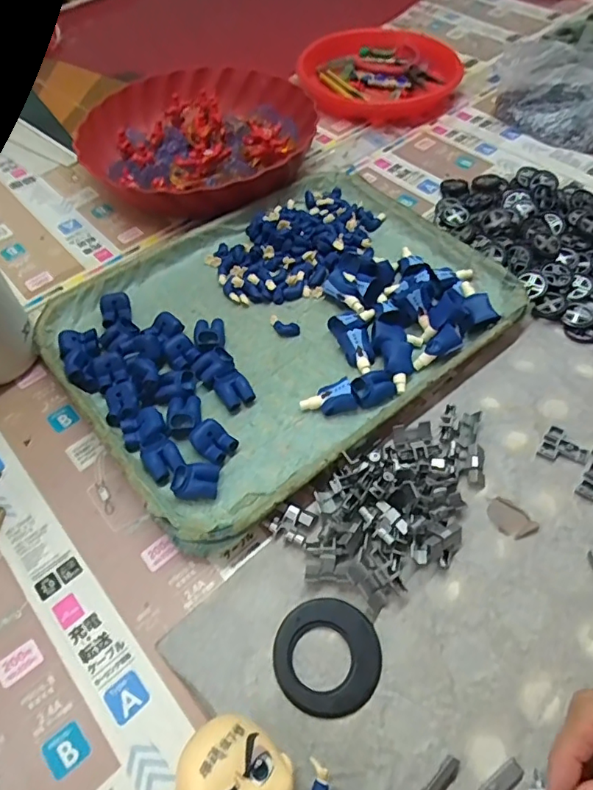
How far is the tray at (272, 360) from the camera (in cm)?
43.6
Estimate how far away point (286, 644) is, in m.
0.290
